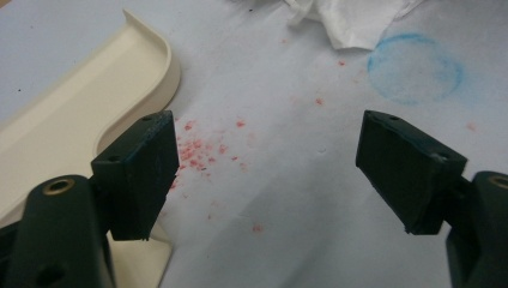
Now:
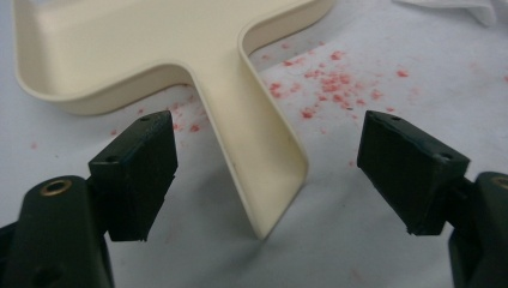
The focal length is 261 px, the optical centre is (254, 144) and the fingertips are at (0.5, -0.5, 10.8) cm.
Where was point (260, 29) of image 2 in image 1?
[115, 129]
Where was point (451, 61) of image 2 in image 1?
[275, 100]
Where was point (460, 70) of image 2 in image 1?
[283, 105]
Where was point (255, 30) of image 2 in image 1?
[110, 133]
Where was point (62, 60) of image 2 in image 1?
out of view
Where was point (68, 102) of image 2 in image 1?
out of view
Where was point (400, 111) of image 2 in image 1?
[242, 156]
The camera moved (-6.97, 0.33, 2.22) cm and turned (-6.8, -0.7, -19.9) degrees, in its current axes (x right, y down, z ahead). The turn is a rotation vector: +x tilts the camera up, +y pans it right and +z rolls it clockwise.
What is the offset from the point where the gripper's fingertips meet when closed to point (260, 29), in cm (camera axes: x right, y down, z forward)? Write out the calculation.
Same point in image 1: (115, 129)
Lens distortion: small
With the camera's turn undone = (115, 129) rotated by (6.8, 0.7, 19.9) degrees = (135, 51)
Disparity in x = 135 - 260 = -125 px
Pixels from centre = 135 - 254 = -119 px
Depth = (focal length * move right - pixels from centre * move ahead) / disparity = (261 * (-6.97) - (-119) * 2.22) / (-125) = (-1819.17 - (-264.18)) / (-125) = -1554.99 / (-125) = 12.4 cm
Right of the camera = (x - centre x) * depth / focal length = (260 - 254) * 12.4 / 261 = 0.3 cm
Down from the camera = (y - centre y) * depth / focal length = (29 - 144) * 12.4 / 261 = -5.5 cm
Offset = (right, down, depth) - fingertips = (0.3, -5.5, 12.4) - (0.5, -0.5, 10.8) = (-0.2, -5.0, 1.6) cm
Between the fingers? no
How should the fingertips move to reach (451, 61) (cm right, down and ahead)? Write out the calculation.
Same point in image 1: (275, 100)
Lens distortion: small
With the camera's turn undone = (275, 100) rotated by (6.8, 0.7, 19.9) degrees = (298, 79)
Disparity in x = 298 - 451 = -153 px
Pixels from centre = 298 - 254 = 44 px
Depth = (focal length * move right - pixels from centre * move ahead) / disparity = (261 * (-6.97) - 44 * 2.22) / (-153) = (-1819.17 - 97.68) / (-153) = -1916.85 / (-153) = 12.5 cm
Right of the camera = (x - centre x) * depth / focal length = (451 - 254) * 12.5 / 261 = 9.4 cm
Down from the camera = (y - centre y) * depth / focal length = (61 - 144) * 12.5 / 261 = -4.0 cm
Offset = (right, down, depth) - fingertips = (9.4, -4.0, 12.5) - (0.5, -0.5, 10.8) = (8.9, -3.5, 1.7) cm
Between the fingers? no
